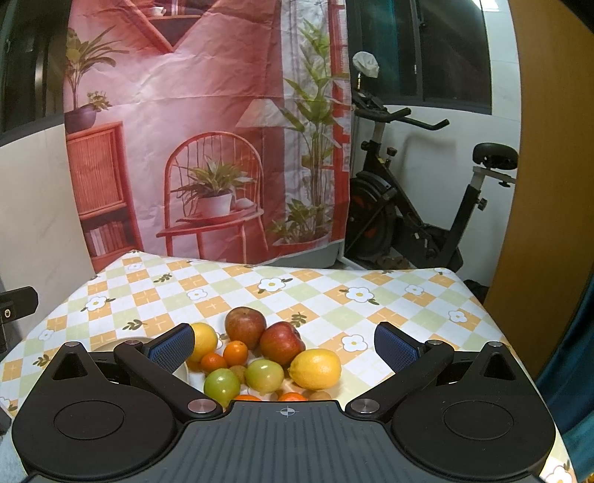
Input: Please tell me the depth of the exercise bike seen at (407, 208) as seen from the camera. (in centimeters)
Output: About 122.9 centimeters from the camera.
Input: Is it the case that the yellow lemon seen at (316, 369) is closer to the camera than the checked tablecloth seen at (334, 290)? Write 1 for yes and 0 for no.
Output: 1
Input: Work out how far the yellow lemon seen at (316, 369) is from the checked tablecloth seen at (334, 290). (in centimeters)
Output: 25.8 centimeters or so.
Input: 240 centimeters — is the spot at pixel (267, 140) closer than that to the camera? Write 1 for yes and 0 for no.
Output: 1
